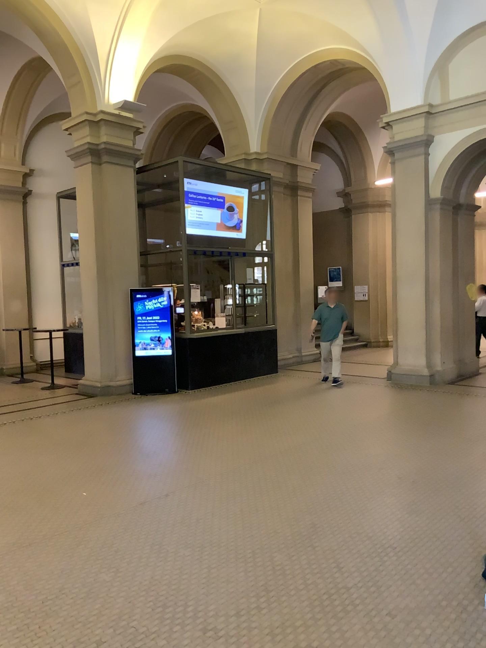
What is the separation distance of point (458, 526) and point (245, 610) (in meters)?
1.70

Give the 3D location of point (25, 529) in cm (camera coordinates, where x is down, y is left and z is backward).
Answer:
(150, 153, -380)

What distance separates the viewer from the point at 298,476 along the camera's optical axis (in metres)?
4.77

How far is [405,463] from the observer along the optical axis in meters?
4.98

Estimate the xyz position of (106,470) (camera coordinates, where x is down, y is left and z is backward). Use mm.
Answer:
(1426, 1257, -4988)

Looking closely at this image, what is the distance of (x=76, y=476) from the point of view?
486 cm

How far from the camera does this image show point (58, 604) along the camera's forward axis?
2.88 meters

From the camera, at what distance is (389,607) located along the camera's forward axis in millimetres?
2773

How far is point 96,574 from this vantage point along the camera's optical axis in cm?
318

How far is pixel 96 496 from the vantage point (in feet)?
14.4

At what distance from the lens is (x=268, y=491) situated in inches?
174

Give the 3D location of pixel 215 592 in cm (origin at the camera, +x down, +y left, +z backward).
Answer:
(151, 15, -295)

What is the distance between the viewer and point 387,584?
9.78 ft

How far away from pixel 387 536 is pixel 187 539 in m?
1.32
